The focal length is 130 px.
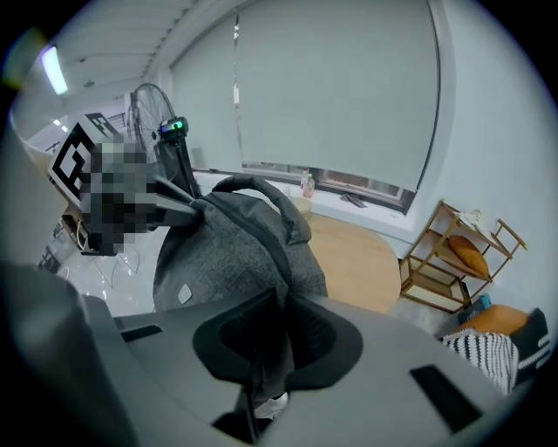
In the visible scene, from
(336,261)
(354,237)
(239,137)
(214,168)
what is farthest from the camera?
(214,168)

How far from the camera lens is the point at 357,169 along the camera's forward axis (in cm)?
107.9

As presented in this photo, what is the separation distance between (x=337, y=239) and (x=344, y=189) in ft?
3.038

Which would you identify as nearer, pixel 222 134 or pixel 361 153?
pixel 361 153

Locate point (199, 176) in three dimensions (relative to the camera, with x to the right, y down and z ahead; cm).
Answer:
(-153.3, -89.9, 220.5)

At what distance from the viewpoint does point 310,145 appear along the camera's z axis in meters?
1.175

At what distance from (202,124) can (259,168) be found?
1287 millimetres

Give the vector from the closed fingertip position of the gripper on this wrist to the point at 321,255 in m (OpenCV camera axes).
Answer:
(0.201, 0.094, 0.494)

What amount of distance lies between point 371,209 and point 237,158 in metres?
1.784

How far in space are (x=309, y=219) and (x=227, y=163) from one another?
1686 mm

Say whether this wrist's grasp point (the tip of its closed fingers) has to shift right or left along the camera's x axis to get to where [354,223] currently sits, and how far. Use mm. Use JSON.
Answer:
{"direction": "right", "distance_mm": 672}

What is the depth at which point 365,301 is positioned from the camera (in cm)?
40.5

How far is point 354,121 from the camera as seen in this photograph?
2.882 ft

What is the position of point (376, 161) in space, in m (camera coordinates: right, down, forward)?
(0.849, -0.551, 0.958)

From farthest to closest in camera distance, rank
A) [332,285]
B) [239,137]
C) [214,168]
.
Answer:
[214,168]
[239,137]
[332,285]

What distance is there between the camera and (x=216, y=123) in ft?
5.121

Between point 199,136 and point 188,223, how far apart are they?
261.3cm

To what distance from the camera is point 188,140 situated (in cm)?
202.7

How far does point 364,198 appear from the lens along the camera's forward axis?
1267mm

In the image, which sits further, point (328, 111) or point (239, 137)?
point (239, 137)

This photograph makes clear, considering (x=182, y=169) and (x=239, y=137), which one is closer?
(x=182, y=169)

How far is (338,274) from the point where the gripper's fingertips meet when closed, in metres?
0.504

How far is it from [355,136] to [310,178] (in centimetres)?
55.8

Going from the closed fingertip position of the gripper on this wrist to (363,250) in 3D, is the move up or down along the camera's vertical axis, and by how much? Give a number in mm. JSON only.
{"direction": "down", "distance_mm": 81}

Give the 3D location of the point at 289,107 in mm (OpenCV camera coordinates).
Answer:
(88, -1156, 1064)

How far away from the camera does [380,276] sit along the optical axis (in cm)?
48.3

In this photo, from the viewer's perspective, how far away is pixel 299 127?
1.130 meters
